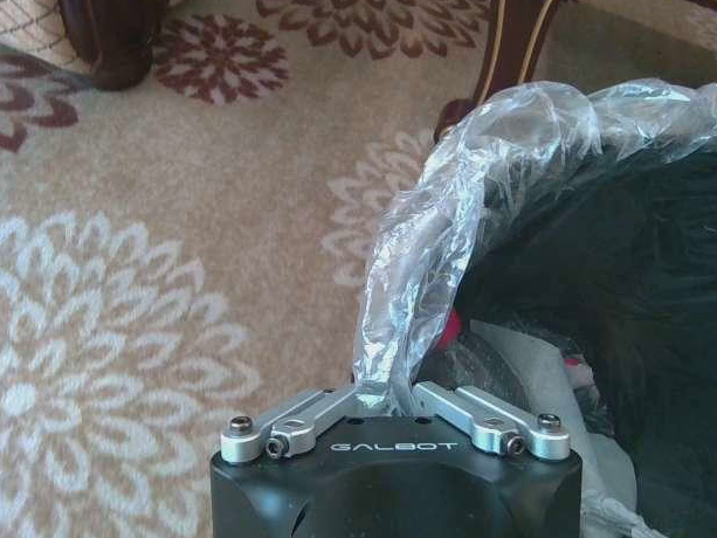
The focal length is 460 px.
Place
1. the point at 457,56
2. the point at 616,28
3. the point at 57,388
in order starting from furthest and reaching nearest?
the point at 616,28, the point at 457,56, the point at 57,388

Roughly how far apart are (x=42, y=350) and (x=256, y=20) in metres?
0.641

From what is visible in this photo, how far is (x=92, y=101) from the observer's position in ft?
2.127

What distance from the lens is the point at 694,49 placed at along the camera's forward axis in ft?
3.489

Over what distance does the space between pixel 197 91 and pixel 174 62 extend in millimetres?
72

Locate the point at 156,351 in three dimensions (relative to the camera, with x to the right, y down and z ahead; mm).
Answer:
(-220, 90, 497)

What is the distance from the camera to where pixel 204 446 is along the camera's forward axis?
46.1 cm

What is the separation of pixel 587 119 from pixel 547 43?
3.086 feet

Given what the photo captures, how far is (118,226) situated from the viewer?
561 millimetres

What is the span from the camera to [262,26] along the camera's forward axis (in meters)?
0.804

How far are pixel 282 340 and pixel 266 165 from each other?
0.264 meters

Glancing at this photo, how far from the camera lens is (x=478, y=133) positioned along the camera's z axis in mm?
170

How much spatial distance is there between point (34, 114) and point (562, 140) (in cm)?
69.9

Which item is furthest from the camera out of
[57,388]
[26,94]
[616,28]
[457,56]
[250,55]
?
[616,28]

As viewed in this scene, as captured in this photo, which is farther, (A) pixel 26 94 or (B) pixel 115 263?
(A) pixel 26 94

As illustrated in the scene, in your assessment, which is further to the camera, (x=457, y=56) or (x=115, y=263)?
(x=457, y=56)

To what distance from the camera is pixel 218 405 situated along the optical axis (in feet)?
1.583

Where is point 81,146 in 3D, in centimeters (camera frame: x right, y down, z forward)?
(-36.9, -16.3, 60.7)

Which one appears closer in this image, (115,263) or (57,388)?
(57,388)

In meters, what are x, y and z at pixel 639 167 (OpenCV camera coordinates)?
(0.115, -0.042, 0.189)

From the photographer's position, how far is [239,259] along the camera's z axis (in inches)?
22.55

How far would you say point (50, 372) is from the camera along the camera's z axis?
0.465 m

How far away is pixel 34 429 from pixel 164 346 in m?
0.138
